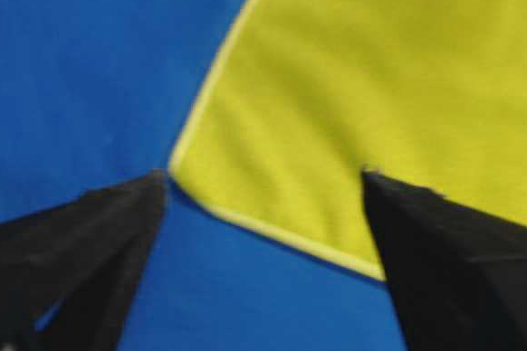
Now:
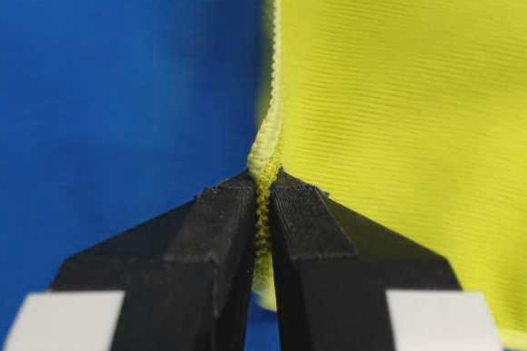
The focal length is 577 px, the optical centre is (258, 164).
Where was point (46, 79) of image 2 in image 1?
[109, 83]
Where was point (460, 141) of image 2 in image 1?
[377, 160]
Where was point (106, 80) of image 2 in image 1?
[151, 90]
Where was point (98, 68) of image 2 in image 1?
[146, 82]
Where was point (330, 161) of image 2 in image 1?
[293, 158]
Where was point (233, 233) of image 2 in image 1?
on the gripper
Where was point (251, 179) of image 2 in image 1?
on the gripper
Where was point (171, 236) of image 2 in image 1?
on the gripper
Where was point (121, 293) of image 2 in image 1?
on the gripper
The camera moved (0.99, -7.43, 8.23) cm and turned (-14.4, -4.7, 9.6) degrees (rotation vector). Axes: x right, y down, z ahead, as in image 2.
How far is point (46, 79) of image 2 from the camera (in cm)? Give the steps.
Same point in image 1: (109, 83)
Lens distortion: small
With the camera's turn undone = (109, 83) rotated by (14.4, 4.7, -9.6) degrees = (126, -46)
Disparity in y = -46 − 79 = -125 px
Pixels from centre = -46 − 164 = -210 px
Depth = (focal length × move down − pixels from centre × move ahead) ÷ disparity = (577 × (-7.43) − (-210) × 8.23) ÷ (-125) = (-4287.11 − (-1728.3)) ÷ (-125) = -2558.81 ÷ (-125) = 20.5 cm
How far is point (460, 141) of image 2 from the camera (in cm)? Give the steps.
Same point in image 1: (377, 160)
Lens distortion: small
With the camera's turn undone = (377, 160) rotated by (14.4, 4.7, -9.6) degrees = (418, -15)
Disparity in y = -15 − 141 = -156 px
Pixels from centre = -15 − 164 = -179 px
Depth = (focal length × move down − pixels from centre × move ahead) ÷ disparity = (577 × (-7.43) − (-179) × 8.23) ÷ (-156) = (-4287.11 − (-1473.17)) ÷ (-156) = -2813.94 ÷ (-156) = 18.0 cm
